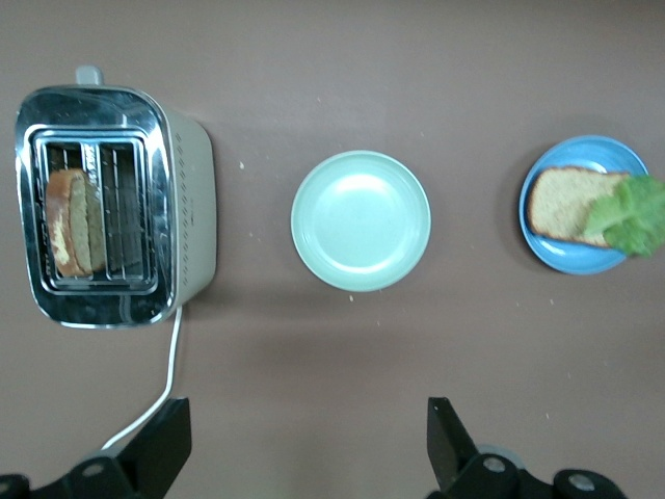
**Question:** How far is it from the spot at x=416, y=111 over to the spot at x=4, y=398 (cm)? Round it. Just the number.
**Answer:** 76

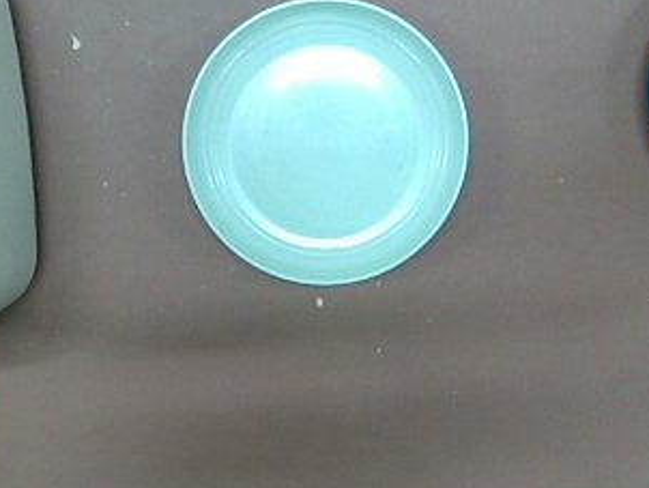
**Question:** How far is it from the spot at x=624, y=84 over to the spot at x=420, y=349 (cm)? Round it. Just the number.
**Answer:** 24

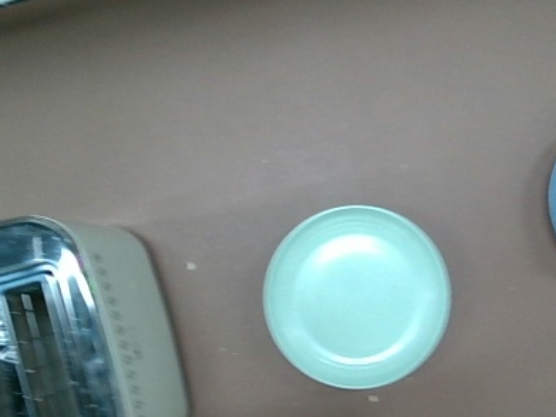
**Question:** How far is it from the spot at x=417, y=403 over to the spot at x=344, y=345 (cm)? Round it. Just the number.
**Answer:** 11

